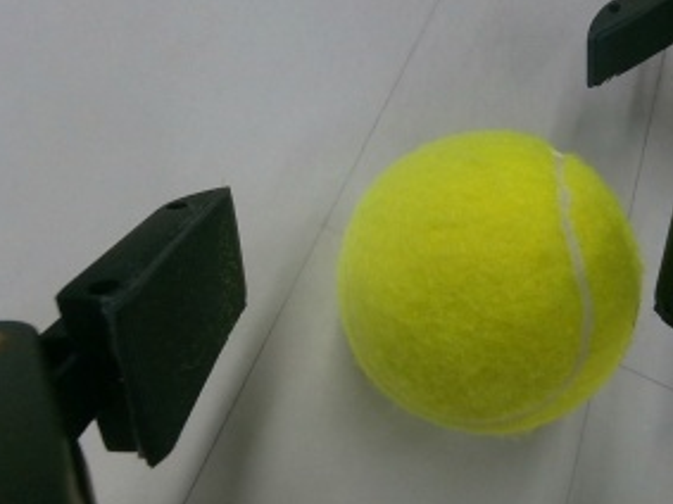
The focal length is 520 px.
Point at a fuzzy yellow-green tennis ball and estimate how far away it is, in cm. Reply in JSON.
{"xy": [491, 267], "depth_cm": 8.7}
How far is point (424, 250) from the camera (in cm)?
9.1
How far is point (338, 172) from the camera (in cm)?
15.7
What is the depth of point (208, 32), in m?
0.162
